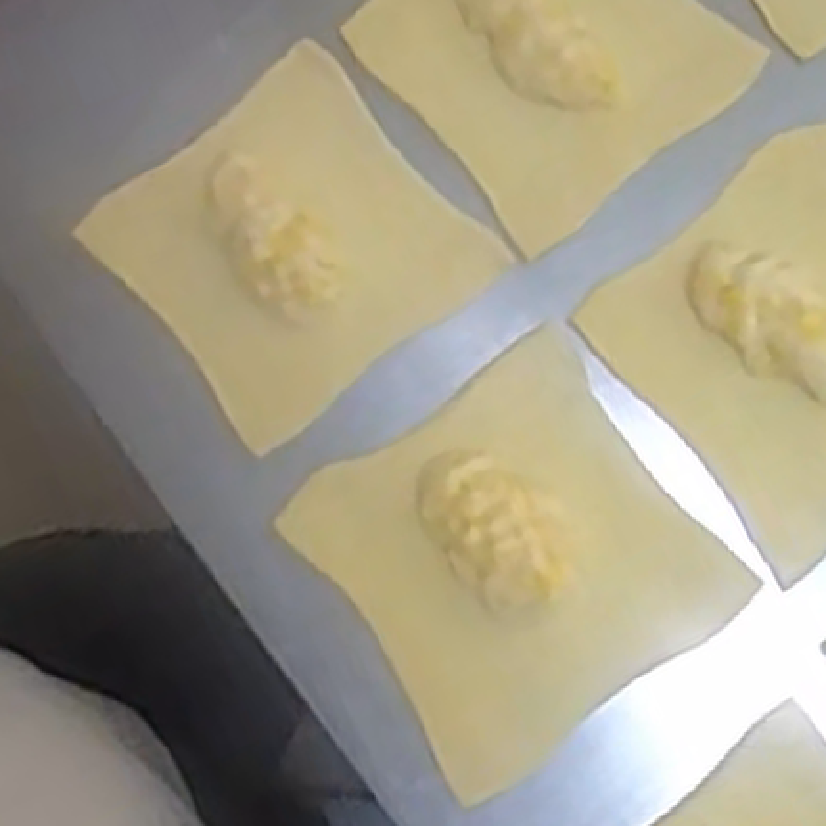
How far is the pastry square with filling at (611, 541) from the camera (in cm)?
43.9
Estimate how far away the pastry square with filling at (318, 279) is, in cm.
46.4
